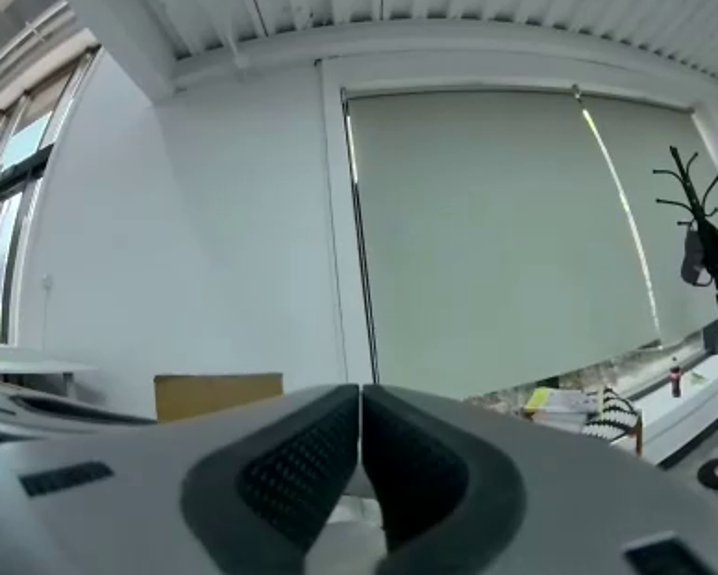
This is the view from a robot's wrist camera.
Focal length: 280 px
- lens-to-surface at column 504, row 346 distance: 1.29 meters.
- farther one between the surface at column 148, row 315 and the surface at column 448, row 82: The surface at column 448, row 82.
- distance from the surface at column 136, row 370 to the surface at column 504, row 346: 1.80 meters.
